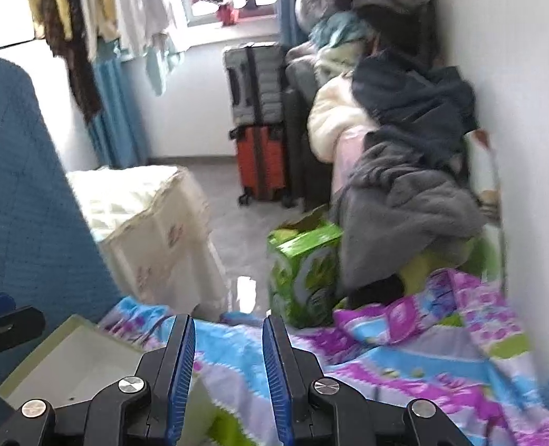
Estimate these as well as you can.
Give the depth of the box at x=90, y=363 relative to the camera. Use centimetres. approx. 42.5 centimetres
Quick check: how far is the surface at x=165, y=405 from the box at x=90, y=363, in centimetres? approx. 48.3 centimetres
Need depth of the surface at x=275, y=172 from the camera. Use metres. approx. 1.648 metres
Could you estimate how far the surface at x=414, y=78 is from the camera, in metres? approx. 0.840 metres
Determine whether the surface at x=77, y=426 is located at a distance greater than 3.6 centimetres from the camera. yes
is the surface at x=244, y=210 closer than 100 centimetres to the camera no
